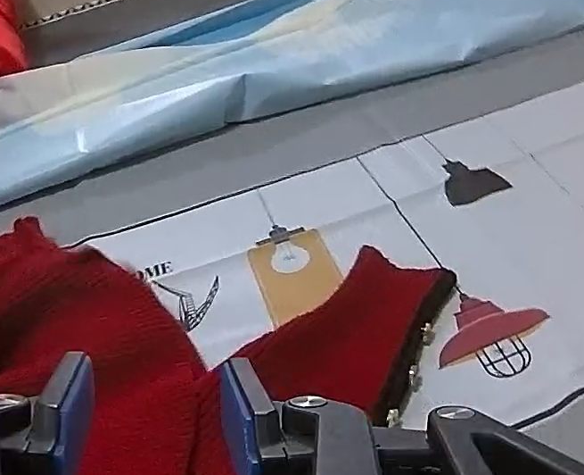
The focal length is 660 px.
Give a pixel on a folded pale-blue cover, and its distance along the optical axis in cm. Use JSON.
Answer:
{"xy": [254, 62], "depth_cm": 73.7}

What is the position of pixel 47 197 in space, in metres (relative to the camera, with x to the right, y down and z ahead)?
(-0.252, -0.041, 0.664)

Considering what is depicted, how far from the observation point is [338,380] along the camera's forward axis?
1.288ft

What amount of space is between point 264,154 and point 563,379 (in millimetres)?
373

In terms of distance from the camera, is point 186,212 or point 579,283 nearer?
point 579,283

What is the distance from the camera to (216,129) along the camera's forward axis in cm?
70.5

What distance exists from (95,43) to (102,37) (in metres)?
0.02

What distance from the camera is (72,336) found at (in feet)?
1.40

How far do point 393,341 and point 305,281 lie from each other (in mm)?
104

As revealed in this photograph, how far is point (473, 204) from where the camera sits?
1.718 feet

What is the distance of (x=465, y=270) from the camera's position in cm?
46.7

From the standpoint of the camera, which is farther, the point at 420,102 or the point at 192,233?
the point at 420,102

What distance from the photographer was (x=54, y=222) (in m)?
0.63

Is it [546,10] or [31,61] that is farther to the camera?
[31,61]

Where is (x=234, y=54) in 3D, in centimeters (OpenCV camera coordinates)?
(-6.8, -22.6, 80.8)

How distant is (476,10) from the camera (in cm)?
75.2

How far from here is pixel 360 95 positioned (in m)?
0.71

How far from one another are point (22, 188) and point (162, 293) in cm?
26.0
